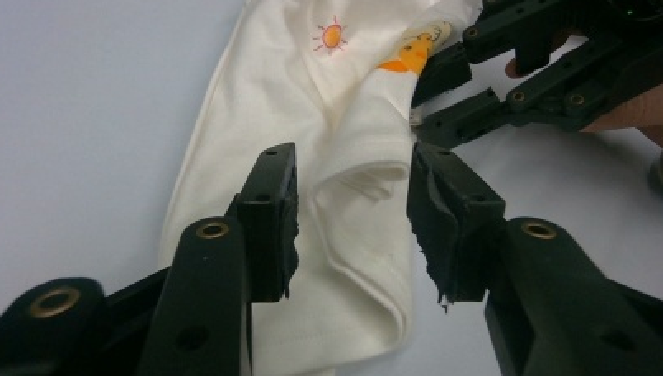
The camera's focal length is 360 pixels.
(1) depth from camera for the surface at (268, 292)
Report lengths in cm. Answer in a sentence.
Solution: The z-distance from the camera to the surface at (268, 292) is 8.2 cm.
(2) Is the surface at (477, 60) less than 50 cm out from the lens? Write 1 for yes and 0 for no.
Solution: 1
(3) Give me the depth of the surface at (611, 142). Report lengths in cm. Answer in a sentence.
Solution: The distance from the camera to the surface at (611, 142) is 25.9 cm.
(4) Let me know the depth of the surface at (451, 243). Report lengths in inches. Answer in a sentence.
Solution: The surface at (451, 243) sits 3.2 in from the camera.
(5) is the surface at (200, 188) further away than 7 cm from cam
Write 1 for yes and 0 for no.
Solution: 1
